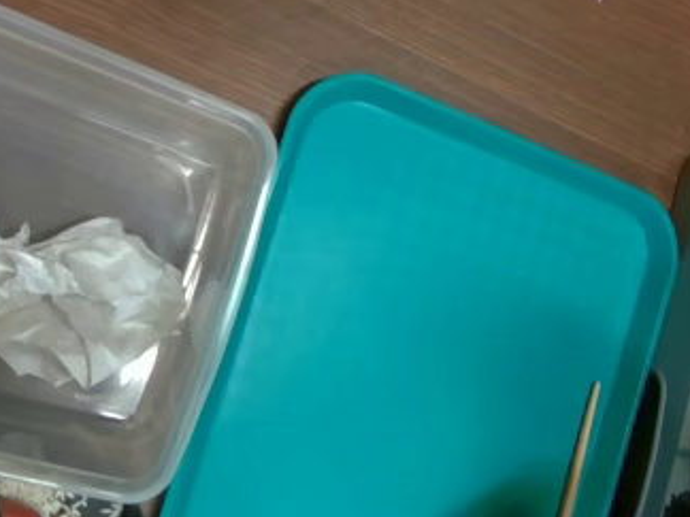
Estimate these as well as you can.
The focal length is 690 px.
The picture puts pixel (x=497, y=77) at a depth of four hundred seventy-seven millimetres.
The picture puts pixel (x=43, y=215) at a depth of three hundred eighty-one millimetres.
The picture puts pixel (x=50, y=126) at a depth of three hundred eighty-one millimetres.
The picture puts pixel (x=47, y=315) at a depth of three hundred thirty-six millimetres.
